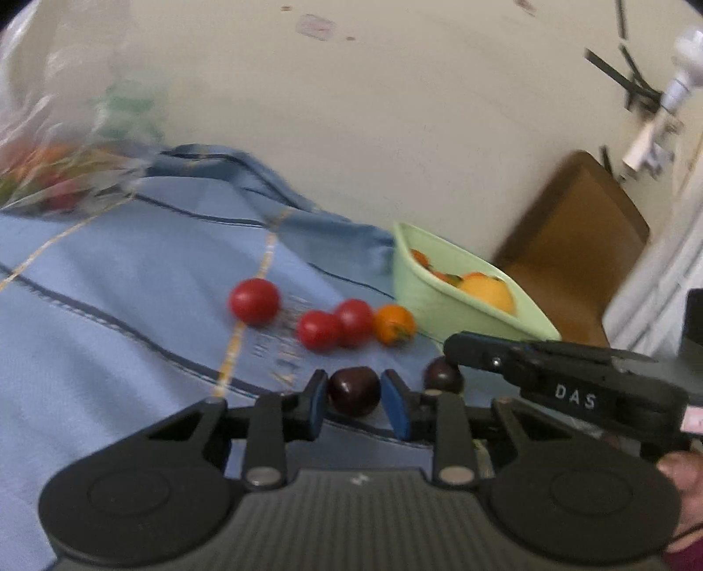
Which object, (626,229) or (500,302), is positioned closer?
(500,302)

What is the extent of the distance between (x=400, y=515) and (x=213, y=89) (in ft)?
1.255

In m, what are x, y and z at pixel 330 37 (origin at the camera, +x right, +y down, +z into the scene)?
(-0.031, -0.275, 0.258)

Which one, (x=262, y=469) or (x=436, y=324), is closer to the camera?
(x=262, y=469)

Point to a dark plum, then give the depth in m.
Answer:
(354, 392), 0.147 m

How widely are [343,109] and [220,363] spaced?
292 millimetres

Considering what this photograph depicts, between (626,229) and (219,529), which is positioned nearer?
(219,529)

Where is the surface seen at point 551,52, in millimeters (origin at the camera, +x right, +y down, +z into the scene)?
(246, -320, 274)

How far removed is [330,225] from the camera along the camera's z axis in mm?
359

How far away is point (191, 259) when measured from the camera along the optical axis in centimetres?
21.3

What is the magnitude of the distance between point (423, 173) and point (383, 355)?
249mm

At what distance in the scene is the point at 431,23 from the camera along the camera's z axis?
10.06 inches

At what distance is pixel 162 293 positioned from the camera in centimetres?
17.4

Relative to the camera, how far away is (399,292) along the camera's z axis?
289 mm

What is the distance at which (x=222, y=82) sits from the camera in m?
0.269

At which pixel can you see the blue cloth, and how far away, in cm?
[110,280], 15.6 cm

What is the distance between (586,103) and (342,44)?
1.134ft

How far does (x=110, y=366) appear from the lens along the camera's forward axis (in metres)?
0.117

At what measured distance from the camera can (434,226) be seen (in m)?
0.418
